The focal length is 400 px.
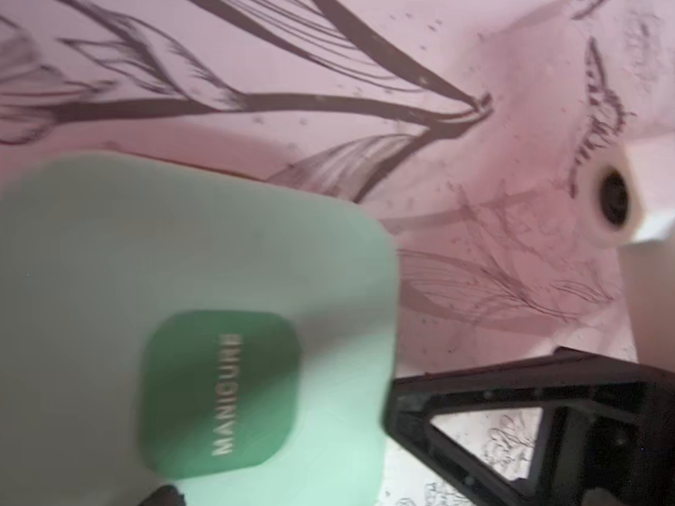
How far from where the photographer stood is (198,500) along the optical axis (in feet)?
0.339

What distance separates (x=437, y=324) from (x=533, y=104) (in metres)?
0.126

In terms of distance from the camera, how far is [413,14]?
0.567 ft

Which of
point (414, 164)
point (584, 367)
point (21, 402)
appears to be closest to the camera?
point (21, 402)

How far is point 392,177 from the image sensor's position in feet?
0.546

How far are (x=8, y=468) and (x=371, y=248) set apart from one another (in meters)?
0.096

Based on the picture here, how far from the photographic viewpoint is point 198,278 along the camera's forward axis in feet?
0.342

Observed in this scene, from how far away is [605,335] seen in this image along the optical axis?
0.811ft

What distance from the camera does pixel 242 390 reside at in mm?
109

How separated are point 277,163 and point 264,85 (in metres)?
0.024

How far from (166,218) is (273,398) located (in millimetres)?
52

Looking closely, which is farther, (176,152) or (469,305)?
(469,305)

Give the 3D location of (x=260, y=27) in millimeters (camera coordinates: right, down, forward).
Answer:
(-24, -69, 143)

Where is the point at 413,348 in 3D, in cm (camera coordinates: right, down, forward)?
(3.4, 3.9, 17.1)

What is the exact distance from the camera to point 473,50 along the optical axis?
0.622ft

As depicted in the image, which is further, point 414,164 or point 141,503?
point 414,164

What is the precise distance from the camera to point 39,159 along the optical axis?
0.377 feet

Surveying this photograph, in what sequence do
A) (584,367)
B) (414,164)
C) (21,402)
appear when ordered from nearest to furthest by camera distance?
(21,402)
(584,367)
(414,164)

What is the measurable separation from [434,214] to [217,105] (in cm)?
9.4

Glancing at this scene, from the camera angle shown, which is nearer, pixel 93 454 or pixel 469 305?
pixel 93 454

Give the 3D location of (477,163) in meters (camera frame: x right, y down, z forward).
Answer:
(0.068, -0.040, 0.190)

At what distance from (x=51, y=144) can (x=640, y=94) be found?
0.335 metres

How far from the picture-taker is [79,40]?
12.0 centimetres
